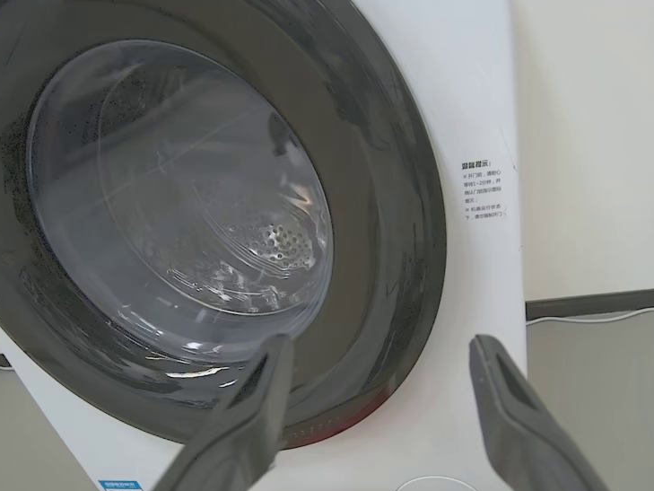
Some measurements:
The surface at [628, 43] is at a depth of 0.63 metres.
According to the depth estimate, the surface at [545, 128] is 0.71 metres from the camera.
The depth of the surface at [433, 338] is 0.40 metres.
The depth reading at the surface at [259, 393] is 0.08 metres.
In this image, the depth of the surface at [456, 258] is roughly 0.37 metres.
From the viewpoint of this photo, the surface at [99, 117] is 0.41 metres away.
